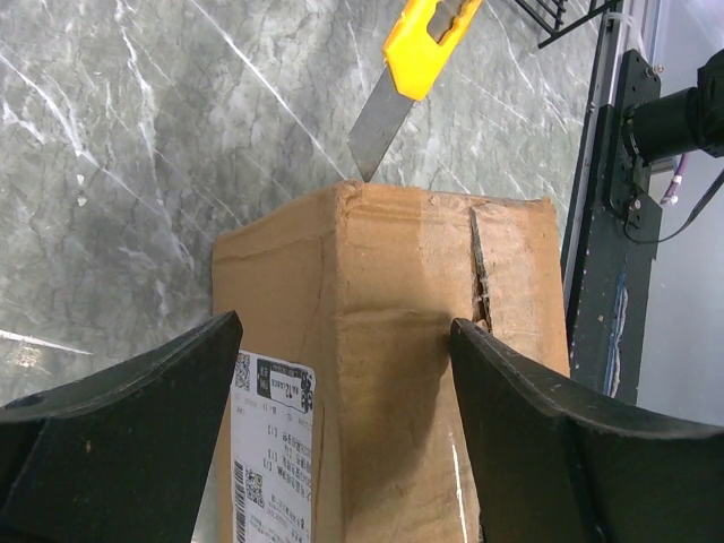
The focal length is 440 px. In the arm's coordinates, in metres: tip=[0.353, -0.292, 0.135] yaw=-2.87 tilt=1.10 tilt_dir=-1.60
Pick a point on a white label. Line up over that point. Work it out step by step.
White label: pixel (273, 390)
Where the gripper would land: (342, 326)
Error right in the picture ~ -0.013 m
Error up in the picture ~ -0.023 m
Picture right, in the arm's axes = (cos(yaw), sin(yaw)) = (cos(-2.87), sin(-2.87)) = (-0.963, -0.268)
Picture up, in the arm's axes = (-sin(yaw), cos(yaw)) = (0.268, -0.963)
Move = error right * picture right + error up * picture up = -0.013 * (-0.963, -0.268) + (-0.023) * (0.268, -0.963) = (0.006, 0.026) m
Target = tip + move = (0.353, -0.292) + (0.006, 0.026) = (0.359, -0.266) m
Length of the move = sqrt(0.006**2 + 0.026**2) = 0.027 m
Already lined up (within 0.02 m)? 0.027 >= 0.02, so no
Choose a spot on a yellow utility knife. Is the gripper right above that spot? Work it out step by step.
Yellow utility knife: pixel (431, 27)
Where the gripper would land: (342, 326)
Error right in the picture ~ 0.008 m
Error up in the picture ~ 0.090 m
Picture right, in the arm's axes = (cos(yaw), sin(yaw)) = (cos(-2.87), sin(-2.87)) = (-0.963, -0.268)
Picture up, in the arm's axes = (-sin(yaw), cos(yaw)) = (0.268, -0.963)
Move = error right * picture right + error up * picture up = 0.008 * (-0.963, -0.268) + 0.090 * (0.268, -0.963) = (0.016, -0.089) m
Target = tip + move = (0.353, -0.292) + (0.016, -0.089) = (0.369, -0.381) m
Length of the move = sqrt(0.016**2 + (-0.089)**2) = 0.090 m
Lined up (within 0.02 m)? 0.090 >= 0.02, so no
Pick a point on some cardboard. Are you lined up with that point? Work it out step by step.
Cardboard: pixel (347, 283)
Where the gripper would land: (342, 326)
Error right in the picture ~ -0.008 m
Error up in the picture ~ 0.013 m
Picture right, in the arm's axes = (cos(yaw), sin(yaw)) = (cos(-2.87), sin(-2.87)) = (-0.963, -0.268)
Picture up, in the arm's axes = (-sin(yaw), cos(yaw)) = (0.268, -0.963)
Move = error right * picture right + error up * picture up = -0.008 * (-0.963, -0.268) + 0.013 * (0.268, -0.963) = (0.011, -0.010) m
Target = tip + move = (0.353, -0.292) + (0.011, -0.010) = (0.364, -0.302) m
Length of the move = sqrt(0.011**2 + (-0.010)**2) = 0.015 m
Lined up (within 0.02 m)? 0.015 < 0.02, so yes
